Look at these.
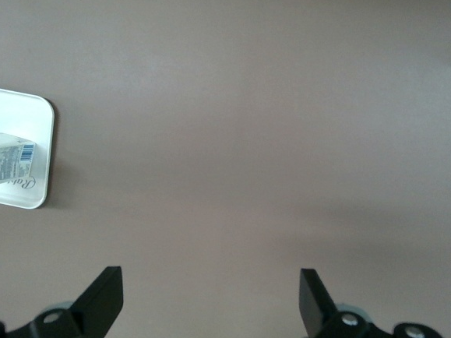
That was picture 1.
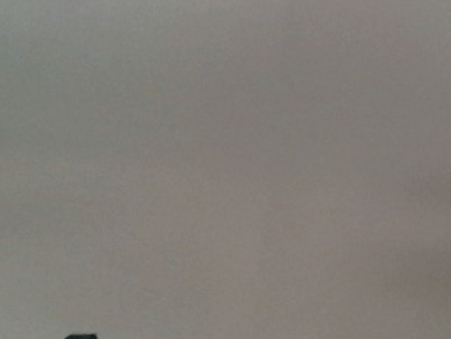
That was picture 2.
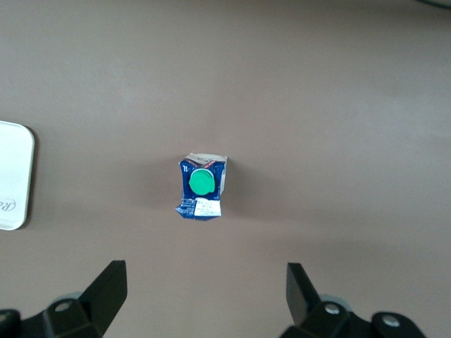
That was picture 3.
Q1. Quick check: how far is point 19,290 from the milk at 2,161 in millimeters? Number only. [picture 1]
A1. 293

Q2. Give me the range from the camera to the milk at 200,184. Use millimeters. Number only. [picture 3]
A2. 355

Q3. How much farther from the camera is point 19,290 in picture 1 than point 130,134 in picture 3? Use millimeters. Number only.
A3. 94

